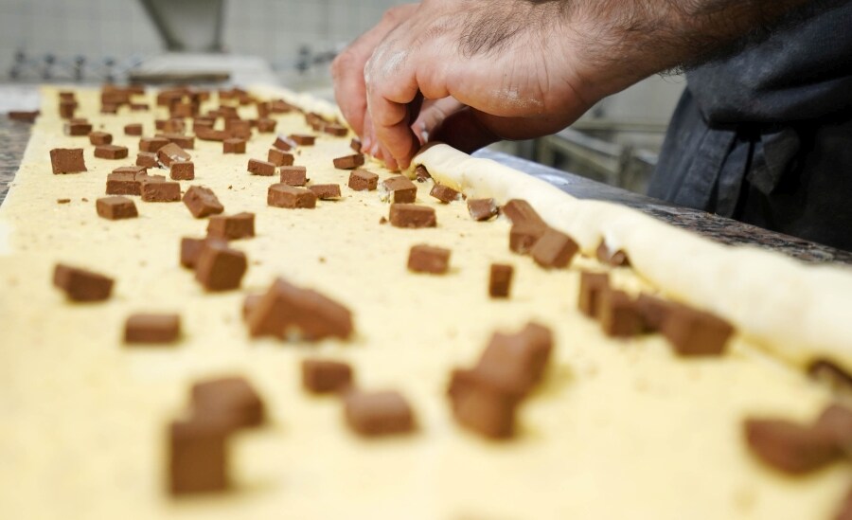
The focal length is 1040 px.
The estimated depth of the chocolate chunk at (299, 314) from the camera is 26 cm.
